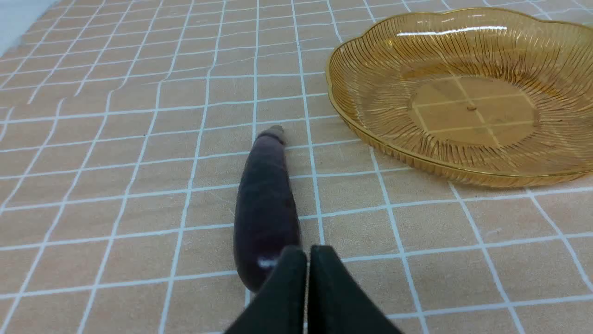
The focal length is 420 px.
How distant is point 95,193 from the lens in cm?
31.9

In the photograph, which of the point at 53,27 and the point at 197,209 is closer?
the point at 197,209

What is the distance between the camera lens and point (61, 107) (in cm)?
41.2

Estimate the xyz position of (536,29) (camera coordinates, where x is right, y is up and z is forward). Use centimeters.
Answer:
(21.4, 12.8, 37.7)

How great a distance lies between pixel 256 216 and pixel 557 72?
0.30 m

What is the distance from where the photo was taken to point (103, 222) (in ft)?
0.97

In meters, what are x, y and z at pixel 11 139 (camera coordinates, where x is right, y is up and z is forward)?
(-0.257, 0.029, 0.377)

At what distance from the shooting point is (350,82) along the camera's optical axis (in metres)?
0.37

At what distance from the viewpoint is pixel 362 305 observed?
8.4 centimetres

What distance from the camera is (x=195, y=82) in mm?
429

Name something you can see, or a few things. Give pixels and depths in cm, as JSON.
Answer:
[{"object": "eggplant", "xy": [265, 214], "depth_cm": 24.0}, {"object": "amber plate", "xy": [467, 93], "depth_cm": 37.1}]

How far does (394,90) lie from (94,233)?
0.891 ft

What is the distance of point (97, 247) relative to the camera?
0.28 metres

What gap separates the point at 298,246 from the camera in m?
0.23

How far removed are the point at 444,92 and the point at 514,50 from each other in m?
0.08

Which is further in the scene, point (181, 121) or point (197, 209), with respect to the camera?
point (181, 121)

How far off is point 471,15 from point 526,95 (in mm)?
95

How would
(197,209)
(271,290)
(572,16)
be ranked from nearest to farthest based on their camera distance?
(271,290), (197,209), (572,16)
